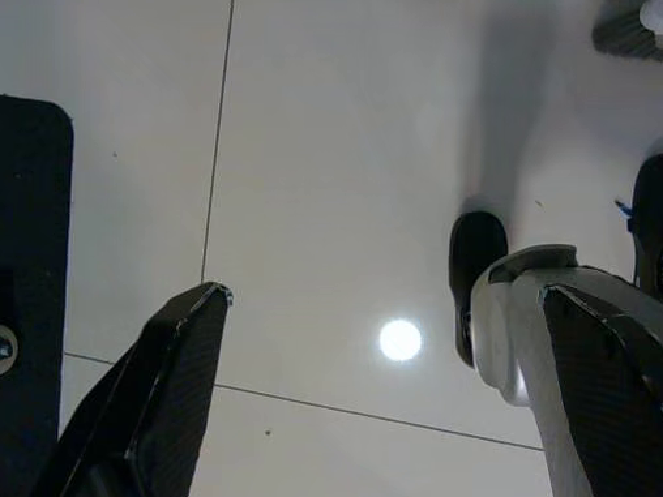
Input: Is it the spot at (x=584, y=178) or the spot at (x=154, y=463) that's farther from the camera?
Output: the spot at (x=584, y=178)
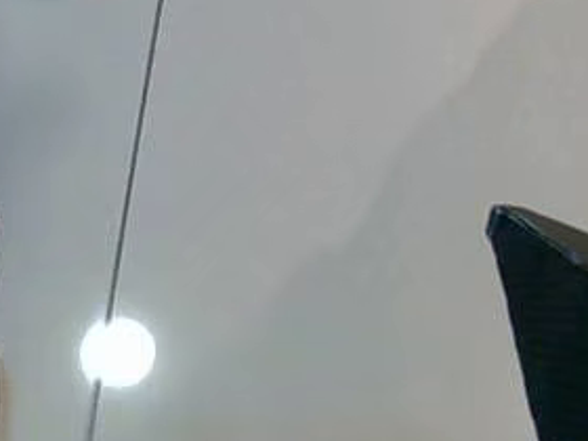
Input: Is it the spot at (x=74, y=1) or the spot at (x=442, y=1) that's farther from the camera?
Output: the spot at (x=442, y=1)
